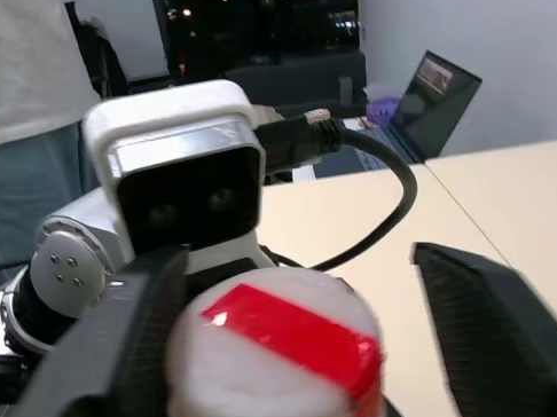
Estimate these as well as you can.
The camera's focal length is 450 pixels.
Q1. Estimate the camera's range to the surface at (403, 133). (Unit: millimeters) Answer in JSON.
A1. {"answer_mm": 1063}

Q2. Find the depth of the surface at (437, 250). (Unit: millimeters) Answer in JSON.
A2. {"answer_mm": 91}

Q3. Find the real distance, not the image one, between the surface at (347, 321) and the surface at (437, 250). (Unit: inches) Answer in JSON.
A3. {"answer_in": 0.9}

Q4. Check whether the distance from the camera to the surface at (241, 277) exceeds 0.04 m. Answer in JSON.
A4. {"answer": true}

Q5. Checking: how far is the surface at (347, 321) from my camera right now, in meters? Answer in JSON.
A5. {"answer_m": 0.086}

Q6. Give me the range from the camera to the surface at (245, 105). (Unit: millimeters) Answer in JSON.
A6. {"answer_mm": 128}

